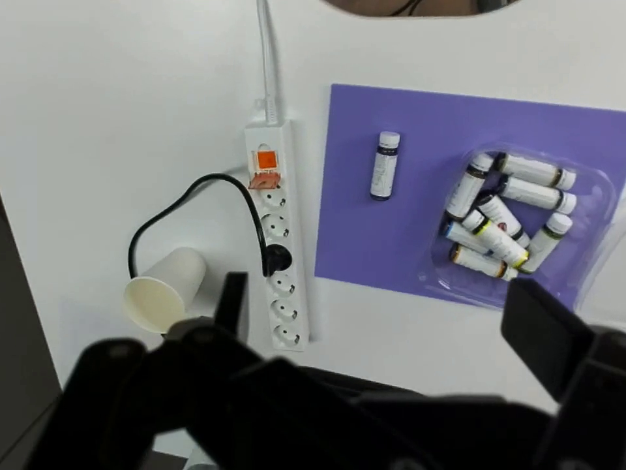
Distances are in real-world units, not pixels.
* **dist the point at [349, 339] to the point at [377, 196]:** 24.1 cm
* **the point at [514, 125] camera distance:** 52.8 cm
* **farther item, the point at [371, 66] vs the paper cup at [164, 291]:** The paper cup at [164, 291]
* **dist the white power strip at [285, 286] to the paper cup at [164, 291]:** 15.8 cm
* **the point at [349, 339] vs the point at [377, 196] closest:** The point at [377, 196]
